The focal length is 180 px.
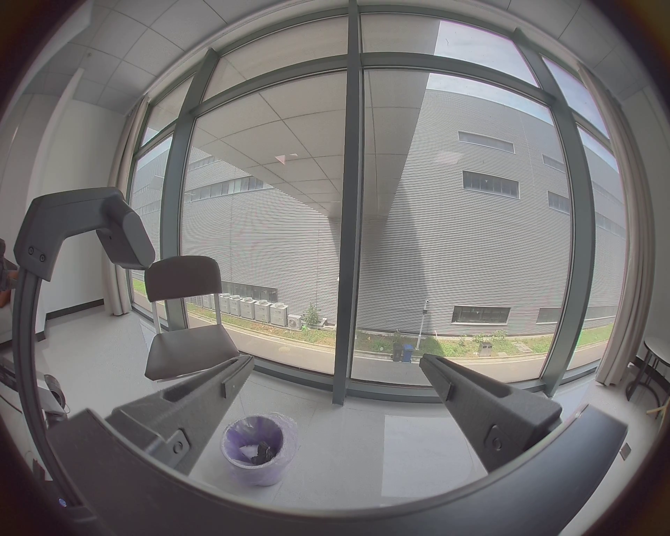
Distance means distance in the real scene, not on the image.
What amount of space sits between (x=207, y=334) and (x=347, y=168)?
954mm

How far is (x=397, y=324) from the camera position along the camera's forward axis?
0.832 meters

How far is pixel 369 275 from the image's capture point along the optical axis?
83.6cm

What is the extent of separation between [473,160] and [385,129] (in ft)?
1.445

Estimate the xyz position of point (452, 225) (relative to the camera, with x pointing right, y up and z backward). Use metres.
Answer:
(0.531, 0.195, -0.705)

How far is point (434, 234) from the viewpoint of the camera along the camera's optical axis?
73.4 cm

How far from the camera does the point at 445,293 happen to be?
0.753 meters

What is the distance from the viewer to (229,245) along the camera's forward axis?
1048 millimetres

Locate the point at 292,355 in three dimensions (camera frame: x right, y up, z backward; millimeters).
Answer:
(-250, -520, -1022)

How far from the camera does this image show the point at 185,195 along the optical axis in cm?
113.1

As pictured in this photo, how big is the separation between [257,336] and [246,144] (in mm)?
1233

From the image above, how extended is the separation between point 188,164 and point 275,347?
157.8 cm

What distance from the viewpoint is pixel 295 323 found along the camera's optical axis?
0.986 metres

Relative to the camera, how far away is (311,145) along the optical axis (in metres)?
0.829

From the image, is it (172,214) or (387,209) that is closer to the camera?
(387,209)

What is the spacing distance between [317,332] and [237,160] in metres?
1.170

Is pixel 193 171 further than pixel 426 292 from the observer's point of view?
Yes

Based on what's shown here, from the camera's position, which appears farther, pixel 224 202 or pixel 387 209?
pixel 224 202

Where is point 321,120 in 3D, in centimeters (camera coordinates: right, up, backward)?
(-6.6, 80.1, -80.3)

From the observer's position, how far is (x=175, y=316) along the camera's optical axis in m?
1.147

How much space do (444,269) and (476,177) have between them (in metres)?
0.465
